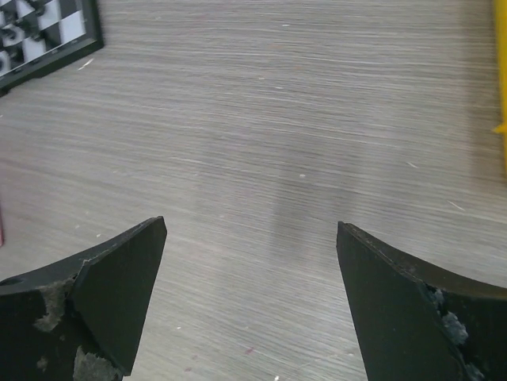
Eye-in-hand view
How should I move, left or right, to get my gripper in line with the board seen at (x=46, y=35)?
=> left
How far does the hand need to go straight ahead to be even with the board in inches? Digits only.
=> 12.3
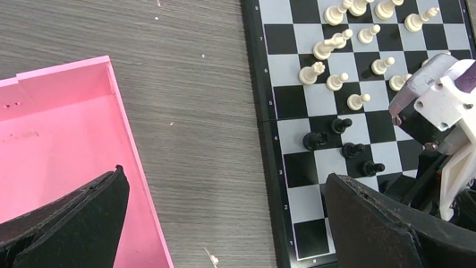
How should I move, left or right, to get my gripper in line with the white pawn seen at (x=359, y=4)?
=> right
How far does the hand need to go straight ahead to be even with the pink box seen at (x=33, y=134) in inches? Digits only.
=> 4.1
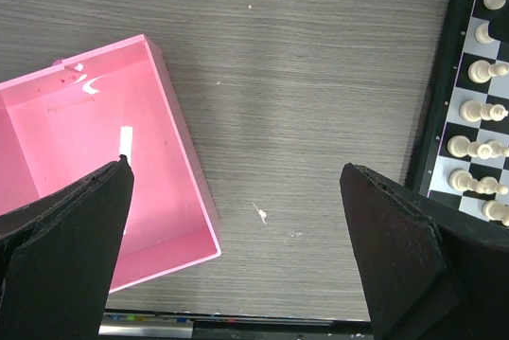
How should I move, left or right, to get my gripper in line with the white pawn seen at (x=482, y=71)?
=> right
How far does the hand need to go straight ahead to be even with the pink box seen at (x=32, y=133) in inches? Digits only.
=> 4.9
